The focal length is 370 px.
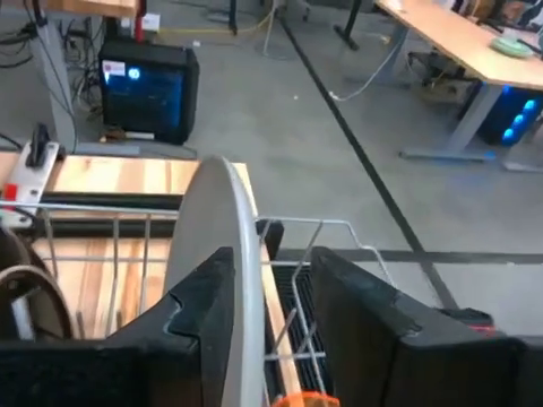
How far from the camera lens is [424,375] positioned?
2.09 inches

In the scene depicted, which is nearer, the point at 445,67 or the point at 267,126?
the point at 267,126

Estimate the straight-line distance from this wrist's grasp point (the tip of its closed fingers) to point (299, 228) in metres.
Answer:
1.72

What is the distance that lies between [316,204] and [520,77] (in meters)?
1.27

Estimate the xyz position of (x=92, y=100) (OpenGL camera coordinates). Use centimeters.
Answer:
(-105.0, 60.6, -208.3)

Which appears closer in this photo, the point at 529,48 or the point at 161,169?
the point at 161,169

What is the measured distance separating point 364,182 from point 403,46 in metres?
2.07

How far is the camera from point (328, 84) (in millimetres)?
3238

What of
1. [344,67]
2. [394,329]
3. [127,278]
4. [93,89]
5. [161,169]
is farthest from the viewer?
[344,67]

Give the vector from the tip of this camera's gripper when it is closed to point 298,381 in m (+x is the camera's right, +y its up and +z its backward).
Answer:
(0.025, -0.178, -0.298)

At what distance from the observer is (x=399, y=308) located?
7.1cm

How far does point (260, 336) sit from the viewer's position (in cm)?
15.4

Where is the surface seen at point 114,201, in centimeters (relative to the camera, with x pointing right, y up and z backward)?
(-23.3, 0.3, -53.3)

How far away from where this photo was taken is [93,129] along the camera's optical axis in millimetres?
1934

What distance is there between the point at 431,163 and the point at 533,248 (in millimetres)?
782

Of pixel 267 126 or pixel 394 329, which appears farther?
pixel 267 126

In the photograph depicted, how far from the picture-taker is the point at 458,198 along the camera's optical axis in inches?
91.08

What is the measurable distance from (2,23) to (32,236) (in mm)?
1530

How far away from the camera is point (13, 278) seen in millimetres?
242

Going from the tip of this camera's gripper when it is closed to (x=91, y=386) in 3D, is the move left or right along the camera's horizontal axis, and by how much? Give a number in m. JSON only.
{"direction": "left", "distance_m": 0.021}

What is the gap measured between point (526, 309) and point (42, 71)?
2.43 m

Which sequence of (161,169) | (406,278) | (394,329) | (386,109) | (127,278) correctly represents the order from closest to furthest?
1. (394,329)
2. (127,278)
3. (161,169)
4. (406,278)
5. (386,109)

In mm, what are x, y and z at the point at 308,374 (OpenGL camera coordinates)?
(41, -192, -416)

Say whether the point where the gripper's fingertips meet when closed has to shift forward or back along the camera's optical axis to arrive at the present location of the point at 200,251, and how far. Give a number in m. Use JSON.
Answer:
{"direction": "forward", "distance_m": 0.184}

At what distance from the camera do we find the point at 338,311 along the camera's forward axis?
0.08 metres

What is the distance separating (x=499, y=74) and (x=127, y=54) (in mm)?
1922

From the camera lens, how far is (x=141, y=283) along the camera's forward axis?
46.2cm
